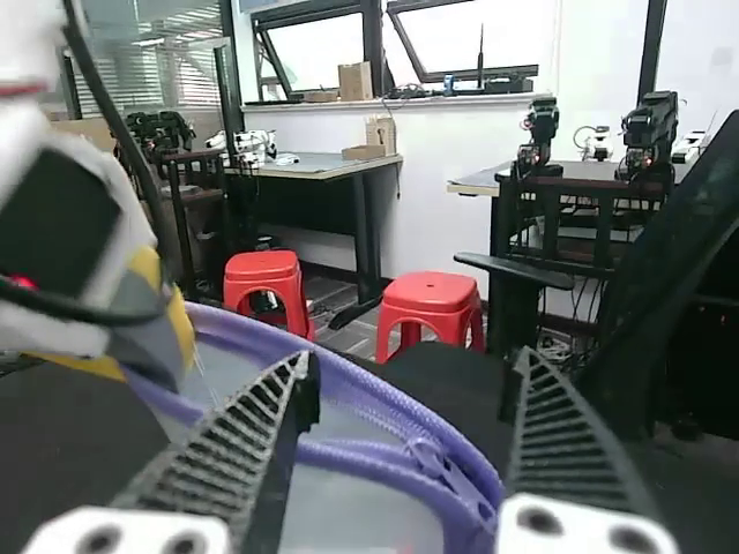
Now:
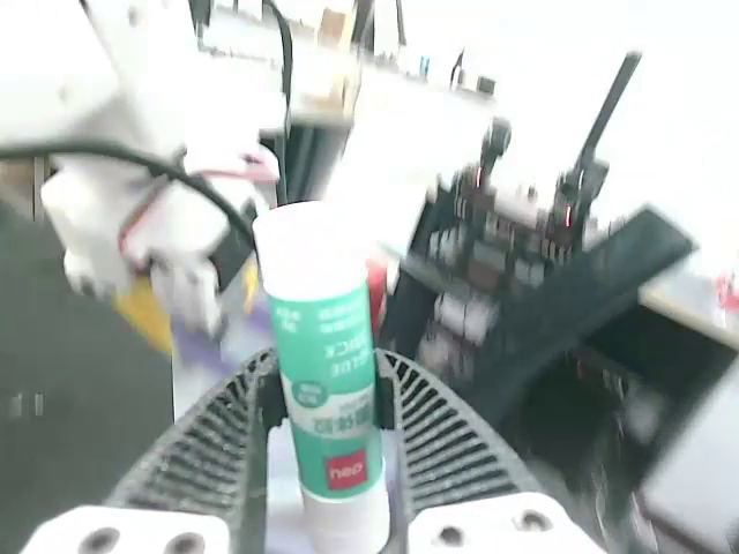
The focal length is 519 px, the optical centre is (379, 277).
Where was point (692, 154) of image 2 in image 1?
out of view
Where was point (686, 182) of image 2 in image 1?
out of view
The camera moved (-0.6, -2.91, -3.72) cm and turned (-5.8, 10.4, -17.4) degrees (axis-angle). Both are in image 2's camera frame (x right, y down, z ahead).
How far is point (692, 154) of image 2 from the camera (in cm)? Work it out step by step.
Match in image 1: out of view, so can't triangulate
Depth ~ 164.0 cm
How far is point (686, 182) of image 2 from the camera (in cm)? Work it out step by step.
Match in image 1: out of view, so can't triangulate
Depth ~ 163.9 cm
